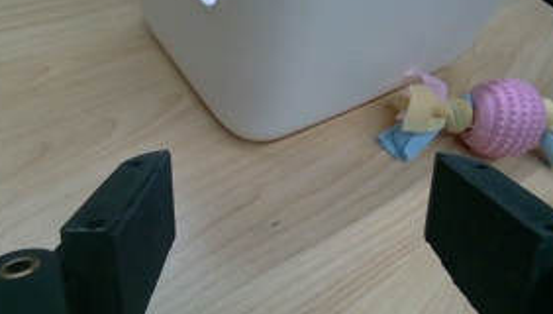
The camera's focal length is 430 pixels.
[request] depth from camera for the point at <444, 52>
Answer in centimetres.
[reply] Maybe 33.2 centimetres.
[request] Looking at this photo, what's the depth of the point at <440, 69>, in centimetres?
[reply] It's about 38.4 centimetres away.
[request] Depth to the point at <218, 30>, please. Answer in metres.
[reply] I'd say 0.224 metres.
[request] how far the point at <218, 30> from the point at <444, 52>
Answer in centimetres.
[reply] About 19.4 centimetres, straight-line.
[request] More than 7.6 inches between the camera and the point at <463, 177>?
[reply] no
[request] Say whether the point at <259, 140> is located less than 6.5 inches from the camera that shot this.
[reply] no
